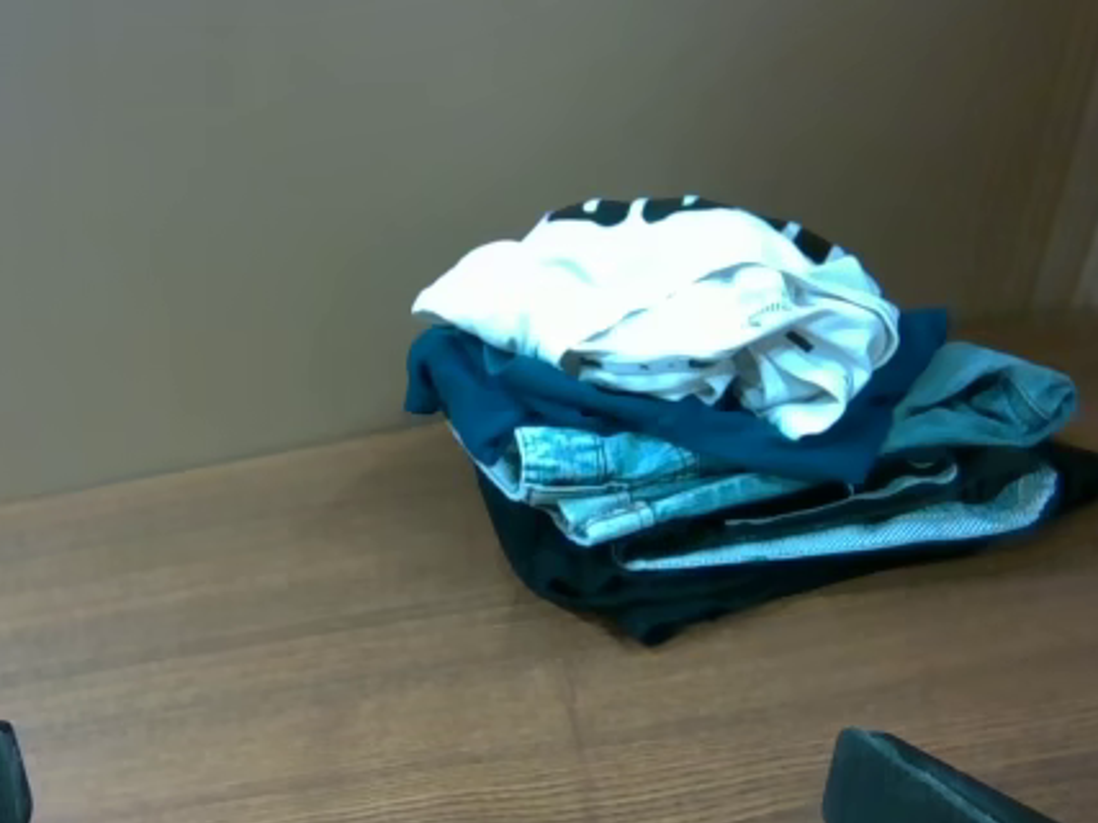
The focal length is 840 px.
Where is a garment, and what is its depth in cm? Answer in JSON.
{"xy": [667, 297], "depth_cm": 40.4}
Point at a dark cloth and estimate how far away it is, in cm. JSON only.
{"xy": [500, 389], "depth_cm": 42.0}
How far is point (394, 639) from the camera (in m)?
0.416
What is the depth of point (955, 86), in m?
0.552
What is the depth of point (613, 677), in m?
0.368
